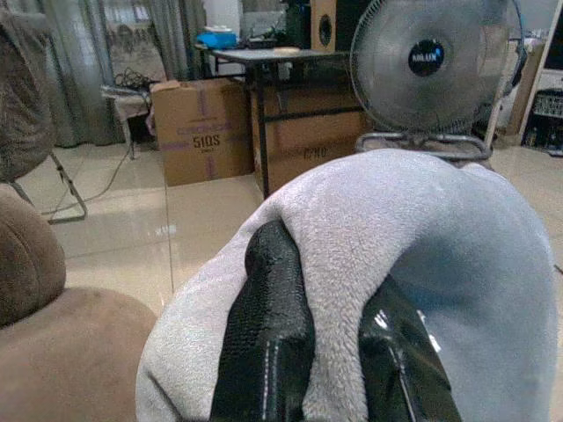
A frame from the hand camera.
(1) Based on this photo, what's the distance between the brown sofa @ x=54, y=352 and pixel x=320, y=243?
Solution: The Euclidean distance from the brown sofa @ x=54, y=352 to pixel x=320, y=243 measures 25.0 in.
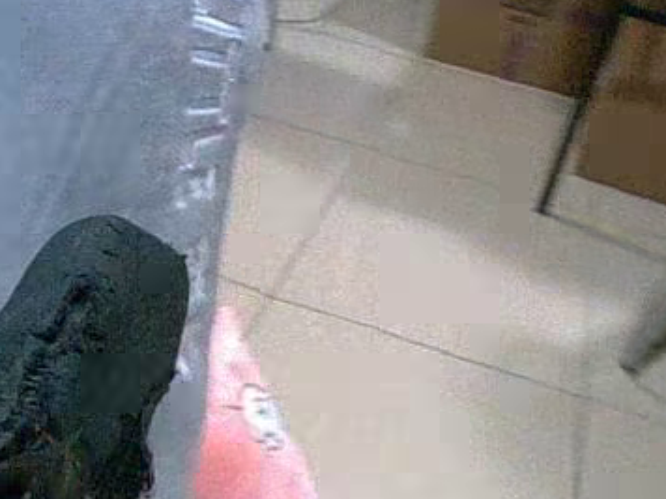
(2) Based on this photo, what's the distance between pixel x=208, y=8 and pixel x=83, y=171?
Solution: The Euclidean distance from pixel x=208, y=8 to pixel x=83, y=171 measures 2.9 in.
